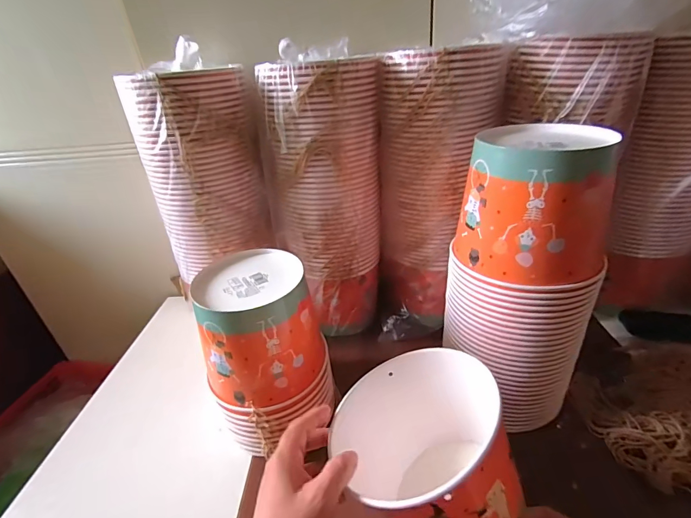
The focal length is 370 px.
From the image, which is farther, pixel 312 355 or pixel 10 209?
pixel 10 209

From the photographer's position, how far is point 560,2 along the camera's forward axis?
397 millimetres

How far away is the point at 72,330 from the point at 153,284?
254 mm

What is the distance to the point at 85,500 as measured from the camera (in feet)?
1.463

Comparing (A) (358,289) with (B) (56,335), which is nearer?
(A) (358,289)

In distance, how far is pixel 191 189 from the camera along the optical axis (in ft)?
1.699

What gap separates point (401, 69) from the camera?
471mm

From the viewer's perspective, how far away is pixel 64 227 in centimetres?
100.9

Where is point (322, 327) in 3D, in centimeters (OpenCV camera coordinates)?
(-4.0, 12.2, 65.6)

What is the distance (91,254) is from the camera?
1.067 meters

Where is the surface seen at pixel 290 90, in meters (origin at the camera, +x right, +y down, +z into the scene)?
(-0.069, -0.211, 0.459)

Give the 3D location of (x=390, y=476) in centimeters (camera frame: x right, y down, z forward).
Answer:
(5.1, 24.7, 41.6)

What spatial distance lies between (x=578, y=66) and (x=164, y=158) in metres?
0.540

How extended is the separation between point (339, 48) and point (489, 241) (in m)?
0.325

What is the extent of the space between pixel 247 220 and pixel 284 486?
377 mm

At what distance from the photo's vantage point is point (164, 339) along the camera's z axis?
700mm

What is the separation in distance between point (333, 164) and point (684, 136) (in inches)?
18.49

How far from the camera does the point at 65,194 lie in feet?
3.294

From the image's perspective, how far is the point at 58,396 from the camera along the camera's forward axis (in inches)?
36.52

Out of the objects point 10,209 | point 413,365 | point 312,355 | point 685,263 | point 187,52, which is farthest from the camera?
point 10,209

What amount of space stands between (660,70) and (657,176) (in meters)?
0.141

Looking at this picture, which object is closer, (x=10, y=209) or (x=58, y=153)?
(x=10, y=209)

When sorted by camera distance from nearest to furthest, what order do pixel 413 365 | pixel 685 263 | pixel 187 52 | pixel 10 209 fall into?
pixel 413 365 → pixel 187 52 → pixel 685 263 → pixel 10 209
